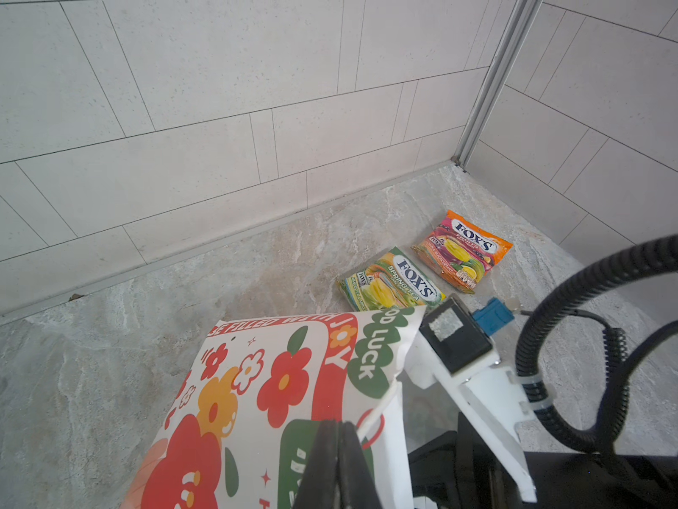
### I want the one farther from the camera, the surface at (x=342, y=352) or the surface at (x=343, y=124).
the surface at (x=343, y=124)

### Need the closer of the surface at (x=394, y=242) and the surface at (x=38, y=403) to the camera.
the surface at (x=38, y=403)

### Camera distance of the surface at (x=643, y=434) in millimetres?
382 mm

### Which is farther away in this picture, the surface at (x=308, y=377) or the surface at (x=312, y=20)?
the surface at (x=312, y=20)

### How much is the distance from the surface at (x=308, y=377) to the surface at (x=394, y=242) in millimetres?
469 mm

